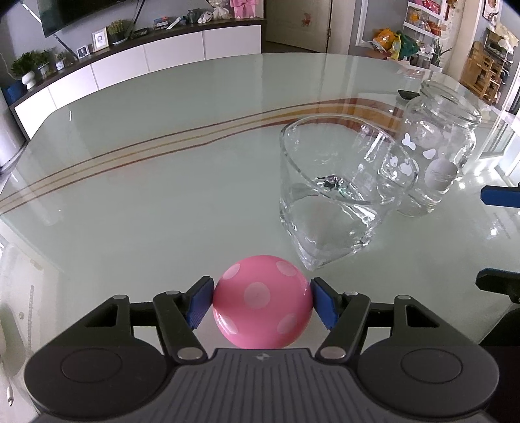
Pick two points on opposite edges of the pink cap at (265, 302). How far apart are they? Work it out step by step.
Actual span ≈ 5.3 cm
Edges: (213, 302), (312, 302)
Span in pixels = 312 − 213 = 99 px
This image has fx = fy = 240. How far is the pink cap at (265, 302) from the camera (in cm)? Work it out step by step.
Depth = focal length × actual span / span in pixels = 240 × 5.3 / 99 = 12.8 cm
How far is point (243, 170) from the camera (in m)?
0.250
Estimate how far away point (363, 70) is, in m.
0.461
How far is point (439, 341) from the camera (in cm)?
5.4
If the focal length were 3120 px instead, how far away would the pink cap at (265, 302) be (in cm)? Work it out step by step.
Depth = focal length × actual span / span in pixels = 3120 × 5.3 / 99 = 167.0 cm
